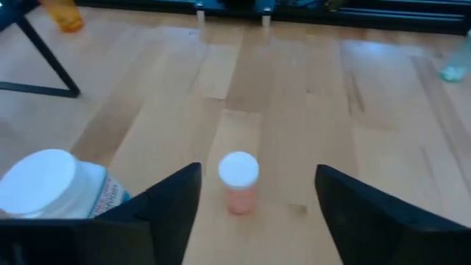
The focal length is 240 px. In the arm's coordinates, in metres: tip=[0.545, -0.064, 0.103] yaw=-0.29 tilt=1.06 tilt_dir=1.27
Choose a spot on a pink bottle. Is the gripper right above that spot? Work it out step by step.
Pink bottle: pixel (238, 182)
Going straight down, the gripper lands at: (249, 243)
Offset right in the picture ≈ -0.009 m
Offset up in the picture ≈ 0.020 m
Picture right, in the arm's axes = (cos(yaw), sin(yaw)) = (cos(-0.29), sin(-0.29)) = (0.958, -0.286)
Picture up, in the arm's axes = (-sin(yaw), cos(yaw)) = (0.286, 0.958)
Move = offset right × picture right + offset up × picture up = -0.009 × (0.958, -0.286) + 0.020 × (0.286, 0.958) = (-0.003, 0.022) m
Target = tip + move = (0.545, -0.064) + (-0.003, 0.022) = (0.542, -0.042) m
Distance to move = √((-0.003)² + 0.022²) = 0.022 m
Lined up (within 0.02 m)? 0.022 ≥ 0.02, so no
